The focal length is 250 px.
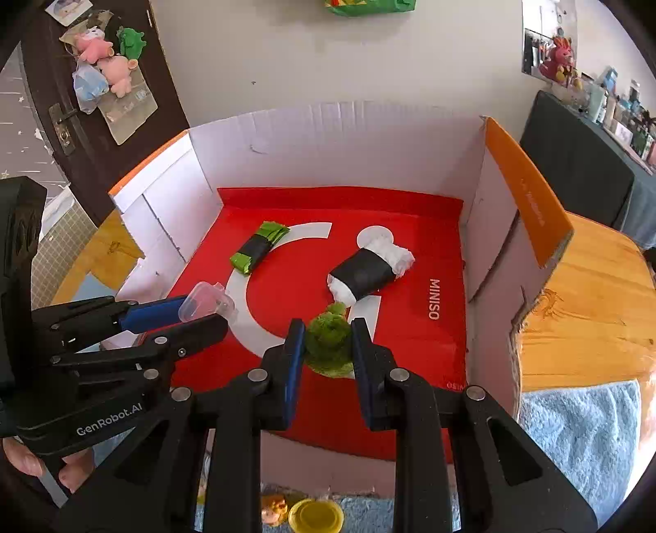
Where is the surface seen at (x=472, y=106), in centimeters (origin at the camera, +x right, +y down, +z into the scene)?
(62.1, -66.1, 79.5)

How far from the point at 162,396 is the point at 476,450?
0.106 m

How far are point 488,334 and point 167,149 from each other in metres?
0.297

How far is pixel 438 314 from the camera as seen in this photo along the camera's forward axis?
0.534 ft

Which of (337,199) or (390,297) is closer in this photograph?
(390,297)

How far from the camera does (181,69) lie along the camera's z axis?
0.924 meters

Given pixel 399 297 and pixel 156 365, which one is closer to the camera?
pixel 156 365

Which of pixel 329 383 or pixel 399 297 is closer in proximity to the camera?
pixel 329 383

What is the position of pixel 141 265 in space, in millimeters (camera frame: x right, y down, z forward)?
(-166, 3, 184)

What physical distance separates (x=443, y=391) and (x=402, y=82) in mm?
1125

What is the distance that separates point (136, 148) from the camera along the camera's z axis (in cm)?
92.9

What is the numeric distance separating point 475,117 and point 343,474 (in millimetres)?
242

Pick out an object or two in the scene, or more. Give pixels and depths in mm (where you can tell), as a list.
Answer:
- wooden table [594, 308]
- clear box [204, 303]
- green fuzzy toy [329, 340]: 106 mm
- yellow lid [315, 516]
- blue towel [581, 434]
- red floor [410, 328]: 161 mm

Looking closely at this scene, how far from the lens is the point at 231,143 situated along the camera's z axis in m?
0.216

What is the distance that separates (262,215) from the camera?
25.9 cm

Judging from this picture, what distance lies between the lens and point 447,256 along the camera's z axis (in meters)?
0.193

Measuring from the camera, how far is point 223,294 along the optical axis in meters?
0.160

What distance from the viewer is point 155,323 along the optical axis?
5.46 inches
